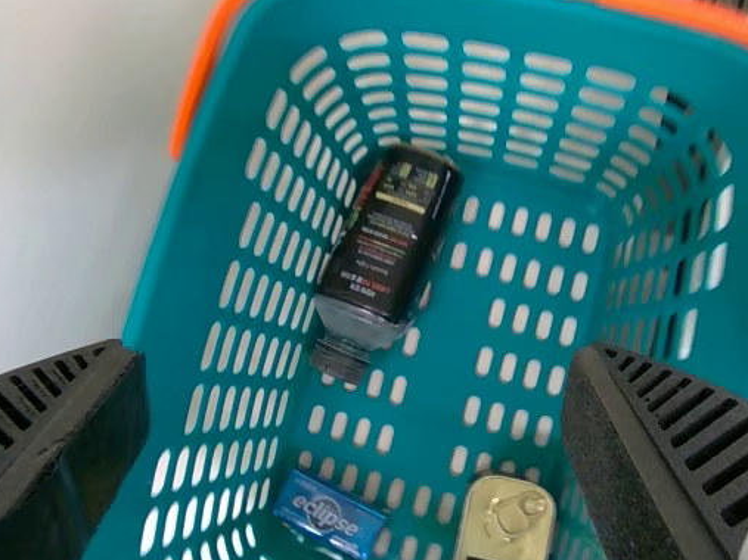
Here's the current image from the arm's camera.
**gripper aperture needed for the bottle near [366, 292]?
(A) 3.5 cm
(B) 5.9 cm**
B

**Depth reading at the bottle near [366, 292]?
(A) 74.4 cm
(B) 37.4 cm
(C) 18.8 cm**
B

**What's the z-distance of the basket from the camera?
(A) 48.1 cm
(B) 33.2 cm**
B

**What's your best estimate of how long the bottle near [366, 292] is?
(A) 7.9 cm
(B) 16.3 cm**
B

